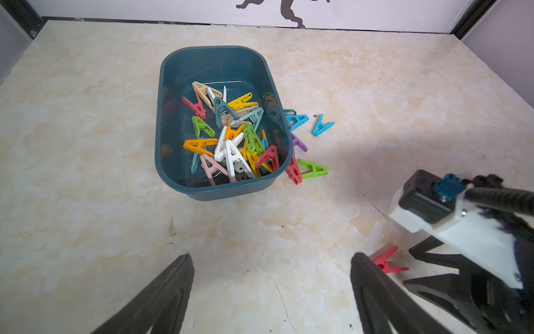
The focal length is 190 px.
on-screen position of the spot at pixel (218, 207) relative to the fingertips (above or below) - above
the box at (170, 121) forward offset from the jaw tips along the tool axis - 197 mm
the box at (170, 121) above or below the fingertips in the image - above
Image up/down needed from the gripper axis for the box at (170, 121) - up
